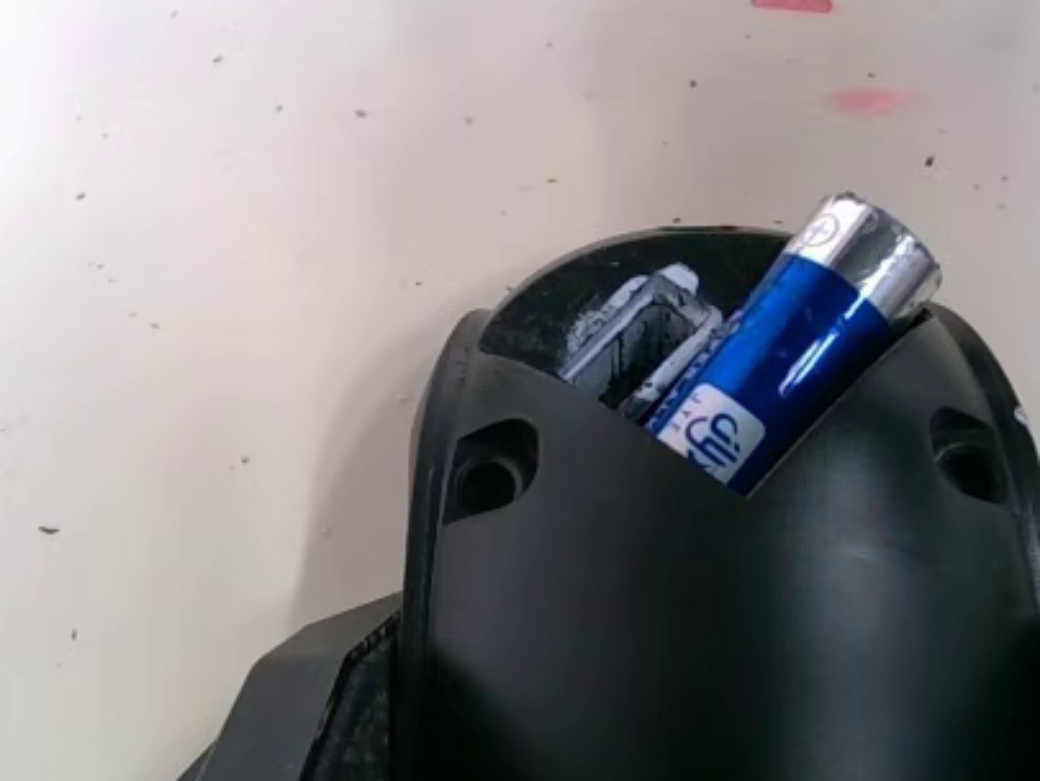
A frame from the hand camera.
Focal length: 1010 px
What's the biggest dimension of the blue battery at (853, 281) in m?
0.029 m
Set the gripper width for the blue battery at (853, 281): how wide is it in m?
0.012 m
